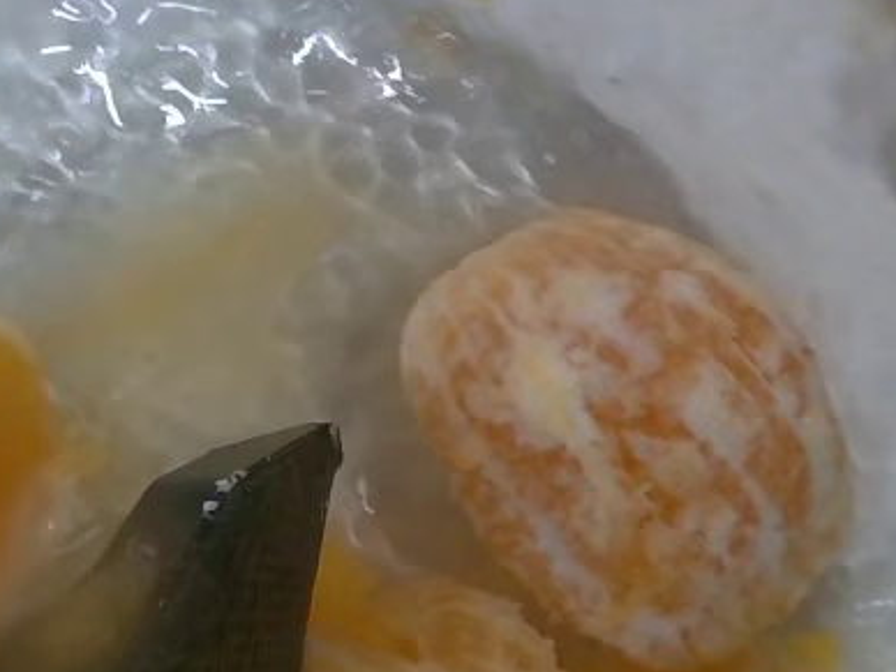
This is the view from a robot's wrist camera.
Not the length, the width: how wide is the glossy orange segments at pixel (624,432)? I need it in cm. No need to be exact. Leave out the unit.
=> 4
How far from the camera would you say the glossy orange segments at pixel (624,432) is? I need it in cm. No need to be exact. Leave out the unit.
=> 10
